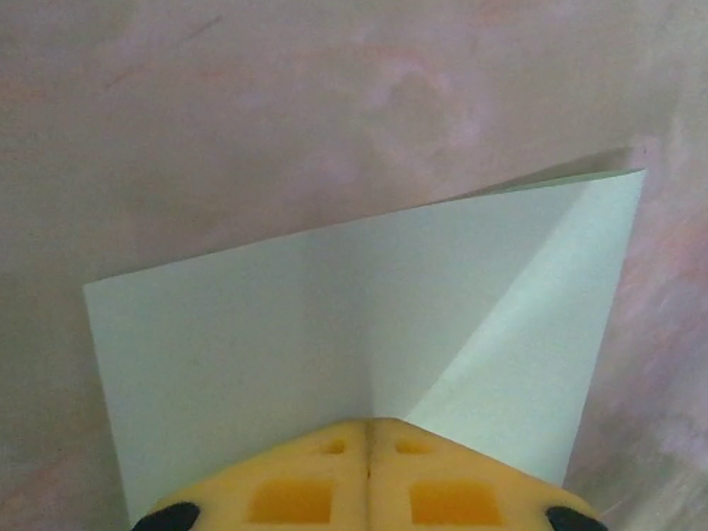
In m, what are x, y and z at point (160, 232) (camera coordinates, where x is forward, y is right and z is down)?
(0.062, -0.021, -0.004)

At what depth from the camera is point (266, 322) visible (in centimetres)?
7.5

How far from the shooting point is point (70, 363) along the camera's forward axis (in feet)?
0.204

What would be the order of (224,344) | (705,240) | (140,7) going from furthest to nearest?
1. (705,240)
2. (224,344)
3. (140,7)

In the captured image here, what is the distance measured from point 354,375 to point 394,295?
0.014 metres

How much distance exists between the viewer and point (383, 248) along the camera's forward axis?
81mm

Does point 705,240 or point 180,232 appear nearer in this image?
point 180,232

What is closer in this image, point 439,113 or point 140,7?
point 140,7

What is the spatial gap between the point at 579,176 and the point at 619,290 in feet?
0.128

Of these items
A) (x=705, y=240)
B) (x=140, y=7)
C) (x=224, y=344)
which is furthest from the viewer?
(x=705, y=240)

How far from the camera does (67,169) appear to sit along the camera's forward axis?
0.054 metres

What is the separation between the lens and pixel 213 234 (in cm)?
6.5

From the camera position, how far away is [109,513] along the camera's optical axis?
73 millimetres

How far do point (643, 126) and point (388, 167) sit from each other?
6.2 cm

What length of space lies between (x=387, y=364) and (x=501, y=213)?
3.1 centimetres

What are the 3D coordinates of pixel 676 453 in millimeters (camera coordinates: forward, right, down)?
(194, 113, 66)

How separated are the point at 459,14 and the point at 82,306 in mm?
59

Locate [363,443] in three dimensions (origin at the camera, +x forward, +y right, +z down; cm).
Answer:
(8.1, 0.1, 2.6)

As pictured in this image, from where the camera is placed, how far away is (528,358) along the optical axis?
114 mm

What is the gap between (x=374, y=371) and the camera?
9.1 cm

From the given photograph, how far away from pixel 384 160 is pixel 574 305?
62 millimetres

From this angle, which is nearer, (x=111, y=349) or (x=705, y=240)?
(x=111, y=349)

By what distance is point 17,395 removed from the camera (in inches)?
2.38
